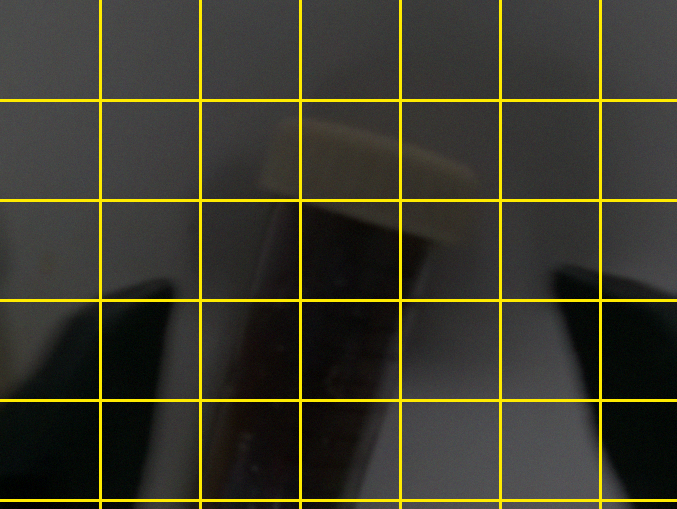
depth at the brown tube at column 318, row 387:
9.0 cm
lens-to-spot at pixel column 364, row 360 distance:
9.1 cm
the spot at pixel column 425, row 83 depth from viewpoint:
10.2 cm
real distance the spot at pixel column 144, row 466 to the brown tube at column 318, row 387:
2.8 cm
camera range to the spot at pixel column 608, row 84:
10.2 cm
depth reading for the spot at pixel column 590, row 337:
8.8 cm
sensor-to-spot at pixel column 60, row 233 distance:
10.8 cm
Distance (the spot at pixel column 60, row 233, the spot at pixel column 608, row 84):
10.4 cm
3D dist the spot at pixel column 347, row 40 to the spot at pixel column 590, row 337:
6.4 cm
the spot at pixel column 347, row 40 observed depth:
10.2 cm
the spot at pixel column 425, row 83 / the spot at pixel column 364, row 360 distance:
5.0 cm
